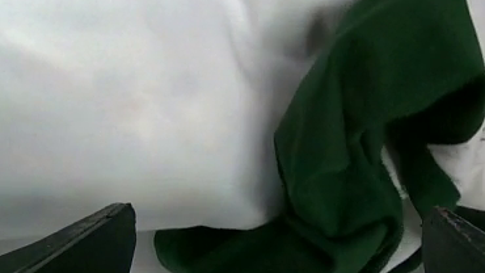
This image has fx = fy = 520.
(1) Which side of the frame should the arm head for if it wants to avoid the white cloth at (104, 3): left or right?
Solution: Right
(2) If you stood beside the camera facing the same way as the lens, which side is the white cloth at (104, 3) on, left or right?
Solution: Left
